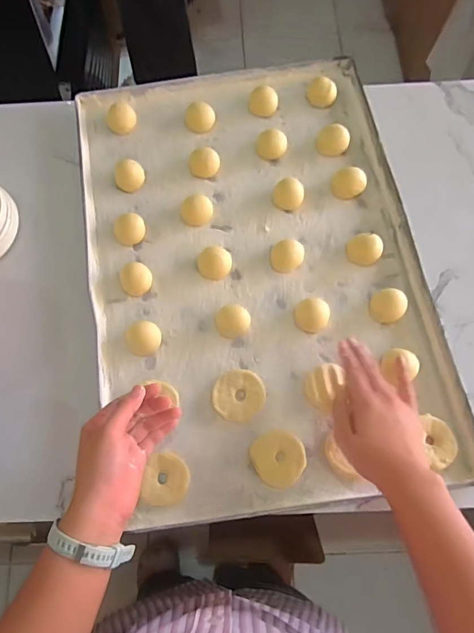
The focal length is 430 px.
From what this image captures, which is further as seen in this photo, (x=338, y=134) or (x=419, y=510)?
(x=338, y=134)

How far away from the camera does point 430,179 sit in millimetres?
649

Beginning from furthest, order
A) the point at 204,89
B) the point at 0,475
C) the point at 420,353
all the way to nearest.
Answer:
the point at 204,89 → the point at 420,353 → the point at 0,475

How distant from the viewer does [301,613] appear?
50.3cm

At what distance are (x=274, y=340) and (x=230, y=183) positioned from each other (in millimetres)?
239

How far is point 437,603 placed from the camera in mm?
335

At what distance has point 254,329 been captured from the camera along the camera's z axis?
0.533 m

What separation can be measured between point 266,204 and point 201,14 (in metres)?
1.637

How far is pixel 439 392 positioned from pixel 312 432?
156 mm

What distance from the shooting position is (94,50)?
1552mm

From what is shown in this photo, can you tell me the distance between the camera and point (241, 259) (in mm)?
573

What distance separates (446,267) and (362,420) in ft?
0.901

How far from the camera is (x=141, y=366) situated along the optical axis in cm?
50.5

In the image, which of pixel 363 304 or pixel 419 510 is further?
pixel 363 304

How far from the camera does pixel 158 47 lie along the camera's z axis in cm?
135.2

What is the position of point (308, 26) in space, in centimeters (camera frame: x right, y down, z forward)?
(27.8, -116.2, 198.8)

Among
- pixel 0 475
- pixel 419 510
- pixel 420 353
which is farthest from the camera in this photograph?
pixel 420 353

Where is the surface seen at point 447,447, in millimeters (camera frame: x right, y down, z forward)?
(227, 146, 473)

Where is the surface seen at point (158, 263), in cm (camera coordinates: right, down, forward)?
(-10.4, -6.4, 56.3)

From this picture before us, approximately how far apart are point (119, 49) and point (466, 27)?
120.6 centimetres

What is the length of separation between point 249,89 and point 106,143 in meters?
0.219

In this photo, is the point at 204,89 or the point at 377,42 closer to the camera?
the point at 204,89

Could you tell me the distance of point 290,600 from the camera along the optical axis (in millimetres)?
558
